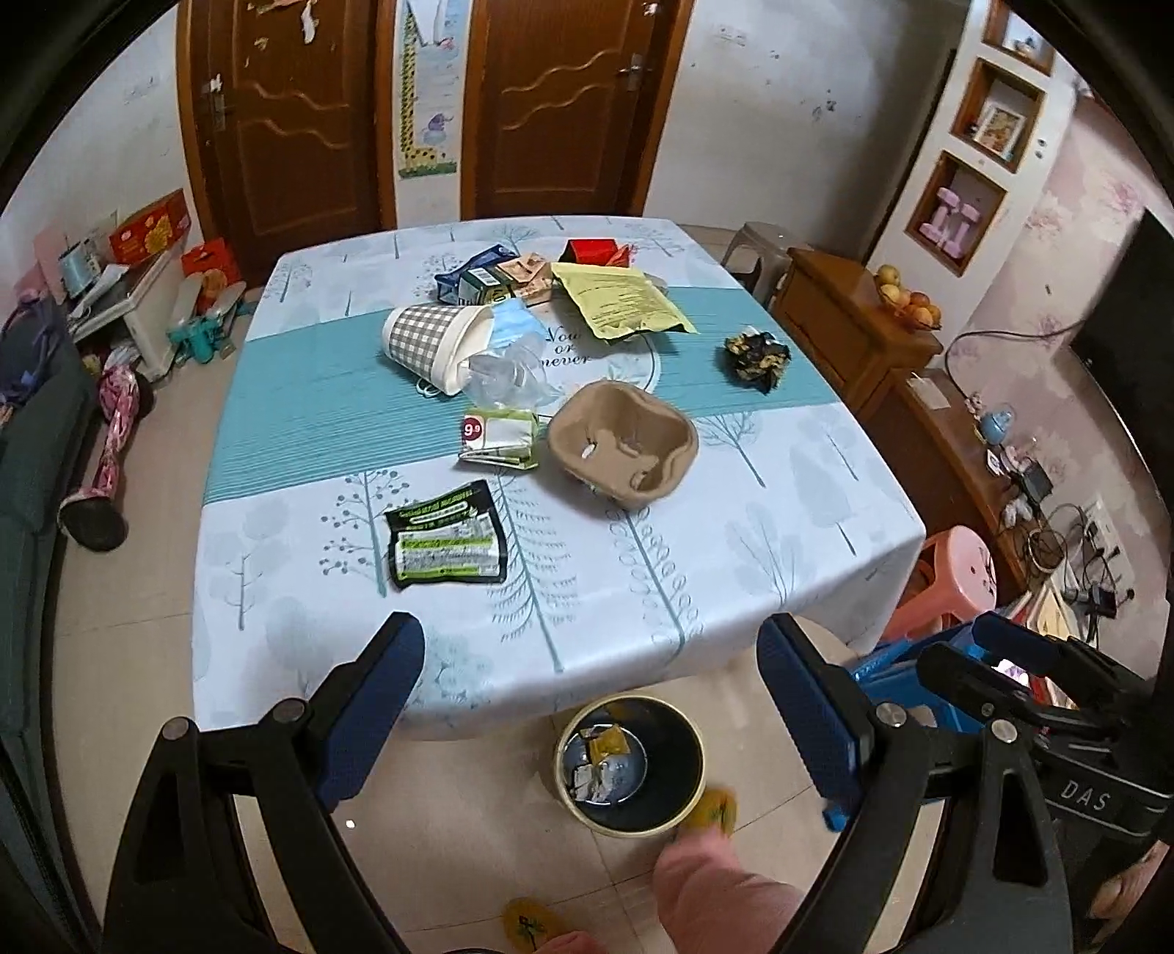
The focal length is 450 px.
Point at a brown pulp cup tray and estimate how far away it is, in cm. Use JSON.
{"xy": [624, 444], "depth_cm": 37.3}
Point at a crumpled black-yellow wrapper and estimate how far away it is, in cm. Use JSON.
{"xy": [756, 356], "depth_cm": 40.7}
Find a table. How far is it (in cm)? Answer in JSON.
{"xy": [808, 514], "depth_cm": 36.3}
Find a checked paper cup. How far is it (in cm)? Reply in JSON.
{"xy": [434, 345], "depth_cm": 35.0}
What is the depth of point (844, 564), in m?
0.338
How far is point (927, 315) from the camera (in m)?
1.008
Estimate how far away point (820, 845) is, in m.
0.706
